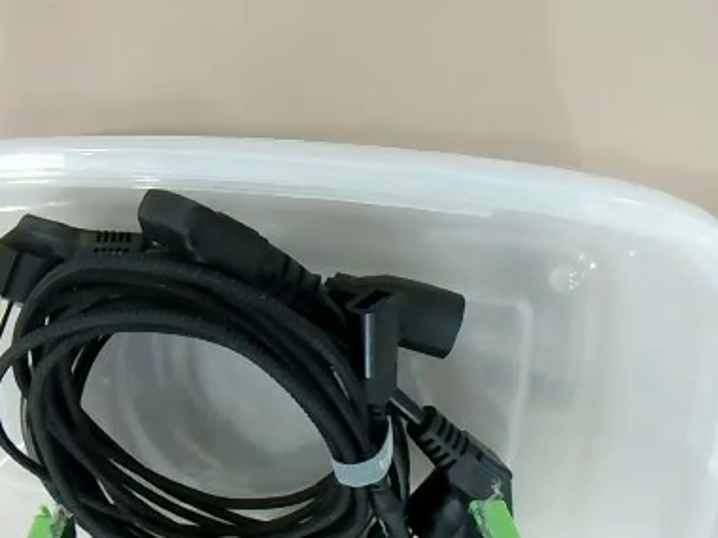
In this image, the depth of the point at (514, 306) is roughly 249 millimeters.
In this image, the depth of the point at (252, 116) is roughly 256 millimeters.
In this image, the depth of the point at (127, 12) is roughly 253 millimeters.
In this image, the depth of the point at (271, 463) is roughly 274 millimeters.
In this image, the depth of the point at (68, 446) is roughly 236 millimeters.
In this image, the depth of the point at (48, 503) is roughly 293 millimeters.
